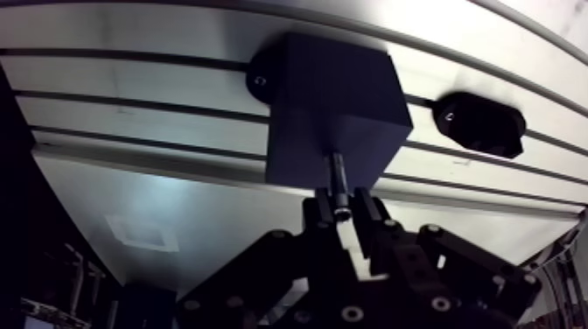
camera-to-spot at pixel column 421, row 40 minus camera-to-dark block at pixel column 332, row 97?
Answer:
1.5 inches
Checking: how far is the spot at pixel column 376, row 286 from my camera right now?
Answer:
4.0 inches
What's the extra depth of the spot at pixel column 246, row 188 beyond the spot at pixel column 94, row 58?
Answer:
4.3 inches
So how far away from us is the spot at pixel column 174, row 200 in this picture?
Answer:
14.2 inches
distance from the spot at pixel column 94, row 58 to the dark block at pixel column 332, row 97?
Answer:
7.4 inches
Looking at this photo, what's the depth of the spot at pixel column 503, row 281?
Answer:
3.7 inches
